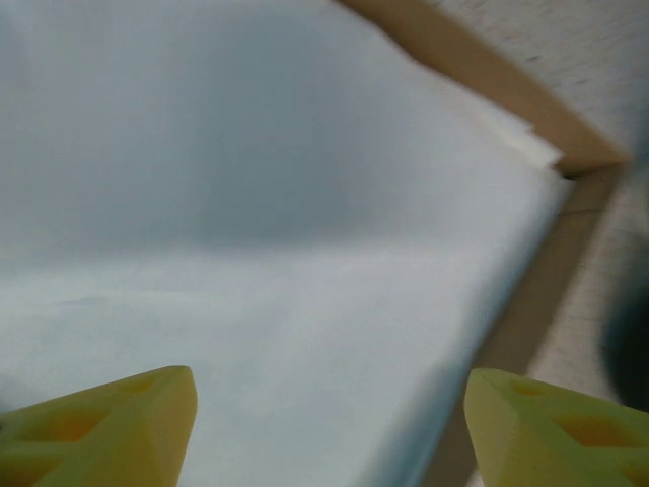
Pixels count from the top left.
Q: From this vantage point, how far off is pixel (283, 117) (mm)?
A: 155
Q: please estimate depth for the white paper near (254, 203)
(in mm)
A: 154
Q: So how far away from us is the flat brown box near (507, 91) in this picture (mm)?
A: 153
